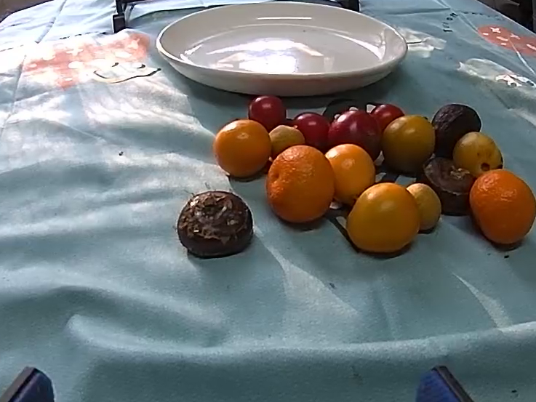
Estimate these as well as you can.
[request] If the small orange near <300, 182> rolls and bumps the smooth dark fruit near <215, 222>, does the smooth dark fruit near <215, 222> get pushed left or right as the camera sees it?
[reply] Left.
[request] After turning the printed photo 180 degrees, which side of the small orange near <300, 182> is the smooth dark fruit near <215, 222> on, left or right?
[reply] Right.
